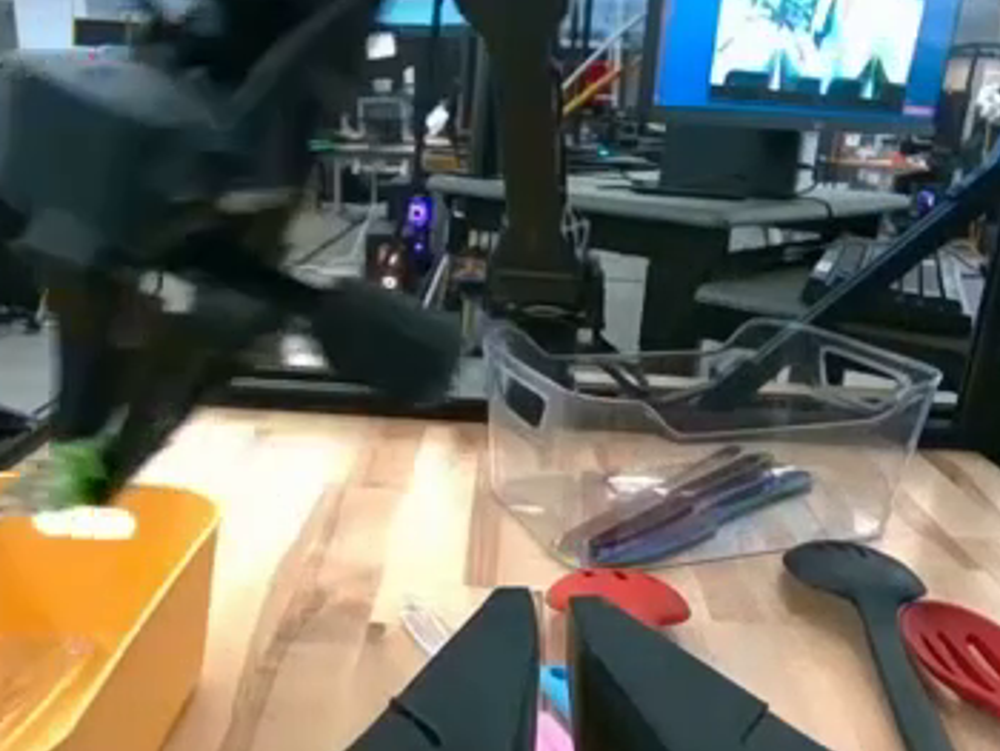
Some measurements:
Input: To grab the slotted spatula at pixel (x=970, y=655), should the gripper head left or right in the camera's view?
Output: right
Input: In a selfie-style mirrored version of this photo, is the slotted spatula at pixel (x=970, y=655) on the right side?
Output: no
